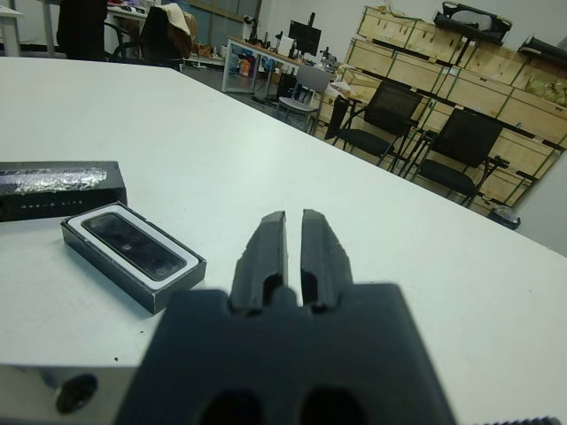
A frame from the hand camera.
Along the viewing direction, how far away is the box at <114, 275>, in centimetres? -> ~18.7 centimetres
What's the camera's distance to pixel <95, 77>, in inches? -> ~22.1 inches
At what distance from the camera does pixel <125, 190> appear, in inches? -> ~9.8 inches
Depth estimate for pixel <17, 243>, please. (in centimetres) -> ~19.5 centimetres
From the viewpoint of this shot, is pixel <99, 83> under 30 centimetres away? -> No
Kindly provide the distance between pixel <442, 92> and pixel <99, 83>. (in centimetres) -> ~299.9 centimetres
